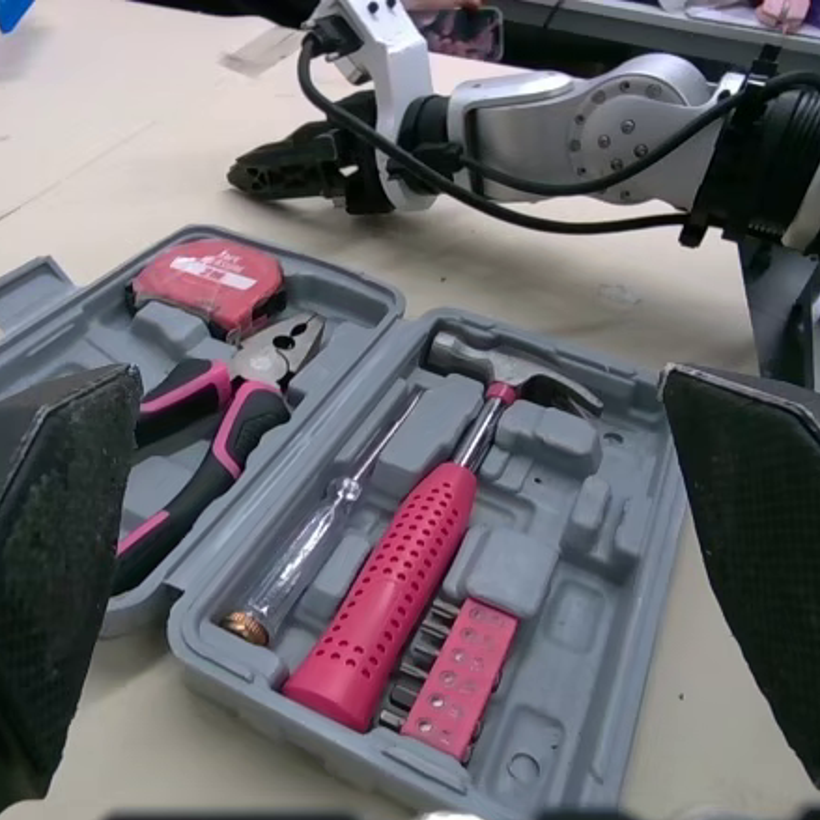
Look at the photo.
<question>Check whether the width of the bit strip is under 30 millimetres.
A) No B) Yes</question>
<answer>B</answer>
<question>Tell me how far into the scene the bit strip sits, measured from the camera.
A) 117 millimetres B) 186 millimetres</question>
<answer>B</answer>
